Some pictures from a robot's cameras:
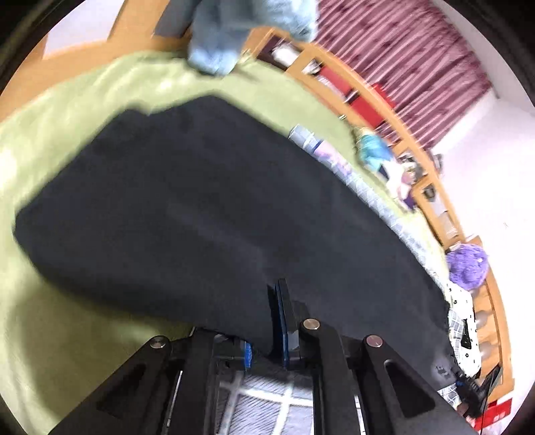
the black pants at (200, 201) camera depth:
160 millimeters
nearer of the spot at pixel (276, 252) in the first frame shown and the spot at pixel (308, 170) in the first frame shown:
the spot at pixel (276, 252) in the first frame shown
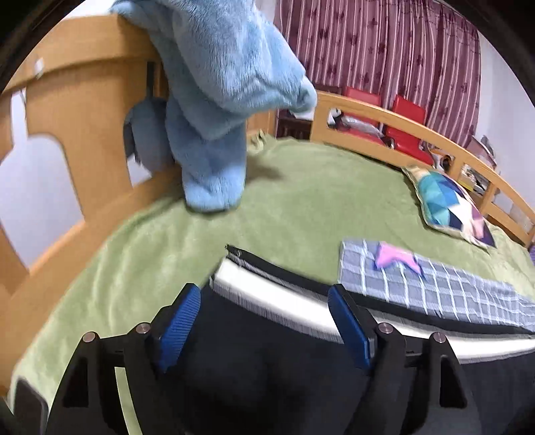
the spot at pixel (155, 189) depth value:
369 millimeters
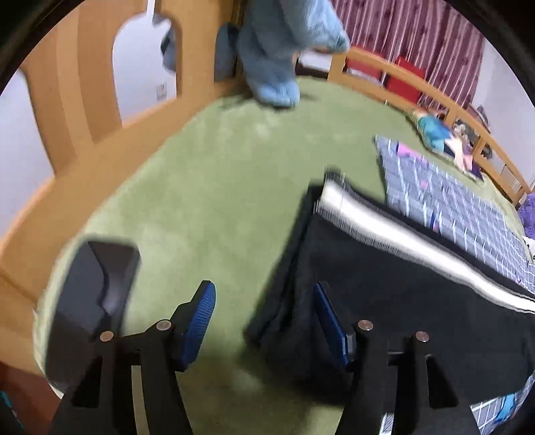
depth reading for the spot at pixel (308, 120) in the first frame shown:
537 millimeters
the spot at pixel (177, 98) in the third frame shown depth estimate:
279 millimeters
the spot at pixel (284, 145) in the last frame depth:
312 millimeters
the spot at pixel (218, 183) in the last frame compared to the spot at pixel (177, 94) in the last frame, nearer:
the spot at pixel (218, 183) in the last frame
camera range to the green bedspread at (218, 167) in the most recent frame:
243 millimeters
